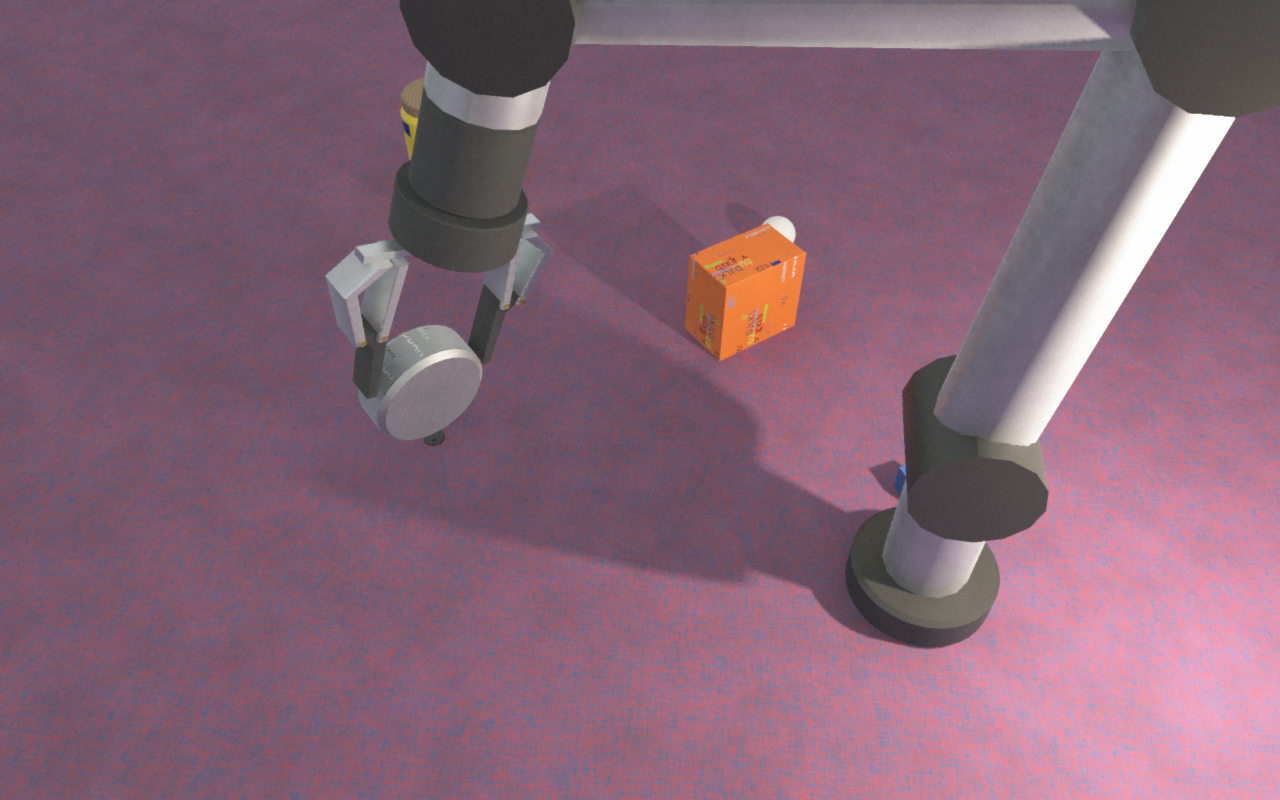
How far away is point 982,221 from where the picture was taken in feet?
3.663

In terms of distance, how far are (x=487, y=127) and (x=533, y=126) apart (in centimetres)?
3.2

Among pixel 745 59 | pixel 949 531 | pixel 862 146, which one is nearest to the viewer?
pixel 949 531

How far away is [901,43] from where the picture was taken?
1.472ft

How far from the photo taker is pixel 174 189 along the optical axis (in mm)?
1146

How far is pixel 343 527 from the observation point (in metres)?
0.805

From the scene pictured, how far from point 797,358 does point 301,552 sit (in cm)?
49.3

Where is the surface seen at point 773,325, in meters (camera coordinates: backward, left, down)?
(-0.964, -0.134, -0.075)

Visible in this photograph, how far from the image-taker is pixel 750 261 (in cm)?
90.8

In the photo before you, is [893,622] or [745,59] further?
[745,59]

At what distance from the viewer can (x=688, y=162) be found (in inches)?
47.13

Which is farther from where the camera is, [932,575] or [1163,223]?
[932,575]

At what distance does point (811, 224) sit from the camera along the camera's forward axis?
1109 millimetres

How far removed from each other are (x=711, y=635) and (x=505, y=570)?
17.4 cm

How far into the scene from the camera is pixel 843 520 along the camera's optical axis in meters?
0.815

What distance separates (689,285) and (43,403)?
62.0 centimetres

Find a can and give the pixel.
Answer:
[423,383]

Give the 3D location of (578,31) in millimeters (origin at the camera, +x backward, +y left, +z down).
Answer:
(-478, 31, -183)
